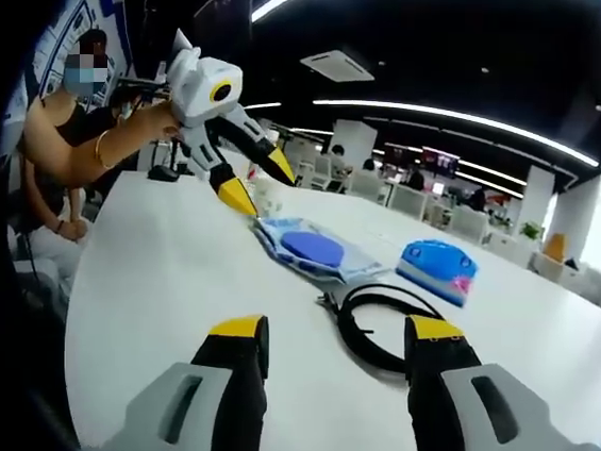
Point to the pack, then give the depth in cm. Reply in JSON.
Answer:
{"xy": [312, 252], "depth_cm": 32.2}

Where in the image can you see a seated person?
(84, 128)

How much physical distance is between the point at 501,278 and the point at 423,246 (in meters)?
0.40

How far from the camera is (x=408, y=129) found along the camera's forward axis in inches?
167.37

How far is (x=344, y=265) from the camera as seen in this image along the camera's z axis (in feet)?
0.99

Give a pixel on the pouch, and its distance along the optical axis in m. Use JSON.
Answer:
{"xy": [434, 267], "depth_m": 0.309}

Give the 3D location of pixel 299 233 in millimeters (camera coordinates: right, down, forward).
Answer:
(-2, 13, 378)

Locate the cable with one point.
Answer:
[382,316]

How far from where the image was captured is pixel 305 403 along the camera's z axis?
0.11 meters

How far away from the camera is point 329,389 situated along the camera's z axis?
128mm

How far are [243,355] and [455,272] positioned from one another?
0.33m

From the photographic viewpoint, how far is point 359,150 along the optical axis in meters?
4.67

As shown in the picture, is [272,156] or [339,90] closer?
[272,156]

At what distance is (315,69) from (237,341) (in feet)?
13.95

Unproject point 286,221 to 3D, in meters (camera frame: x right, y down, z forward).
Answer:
(-0.025, -0.007, 0.414)

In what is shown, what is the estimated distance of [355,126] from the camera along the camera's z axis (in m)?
4.57

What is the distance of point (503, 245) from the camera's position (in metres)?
2.16

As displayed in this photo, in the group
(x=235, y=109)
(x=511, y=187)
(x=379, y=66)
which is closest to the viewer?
(x=235, y=109)

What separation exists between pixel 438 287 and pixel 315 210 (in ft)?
1.44

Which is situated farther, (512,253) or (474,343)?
(512,253)

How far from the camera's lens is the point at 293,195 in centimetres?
83.2
